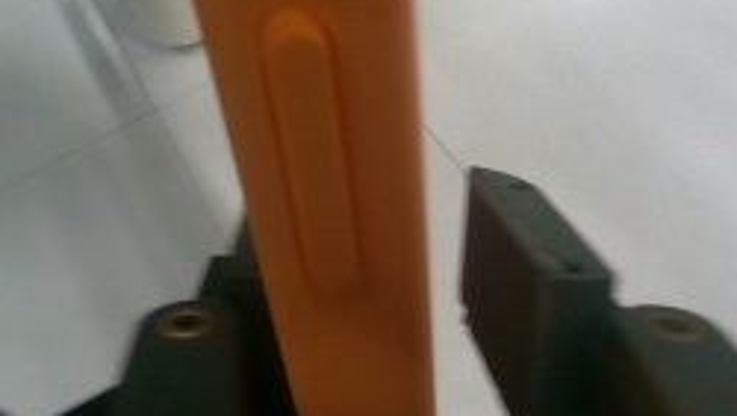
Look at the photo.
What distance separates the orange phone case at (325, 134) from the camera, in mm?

~54 millimetres

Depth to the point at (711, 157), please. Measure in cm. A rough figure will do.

~24 centimetres

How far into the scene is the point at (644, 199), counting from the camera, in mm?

~235 millimetres

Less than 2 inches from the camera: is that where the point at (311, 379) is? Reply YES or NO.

NO

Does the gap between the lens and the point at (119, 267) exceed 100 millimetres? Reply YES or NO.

YES

